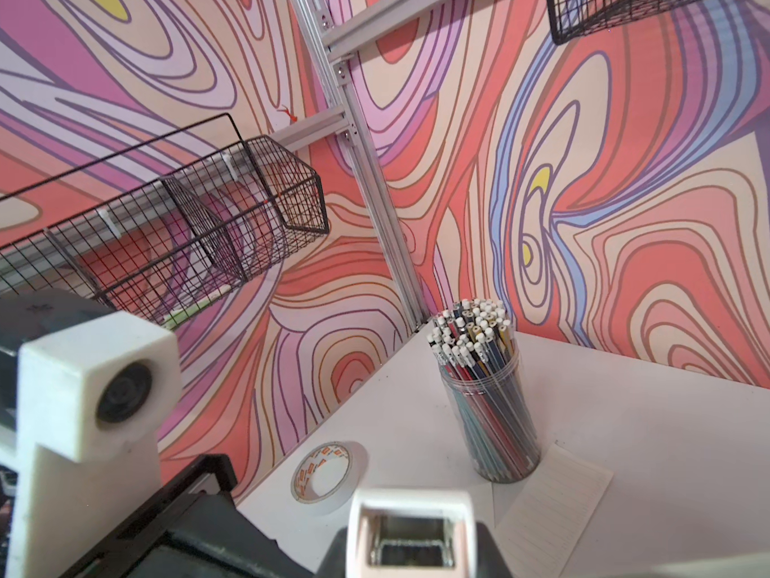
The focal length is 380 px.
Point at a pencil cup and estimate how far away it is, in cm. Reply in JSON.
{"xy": [492, 409], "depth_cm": 37.9}
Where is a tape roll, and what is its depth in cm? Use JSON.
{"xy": [326, 477], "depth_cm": 51.6}
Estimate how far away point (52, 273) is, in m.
0.41
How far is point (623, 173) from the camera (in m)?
0.43
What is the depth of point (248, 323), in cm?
58.1
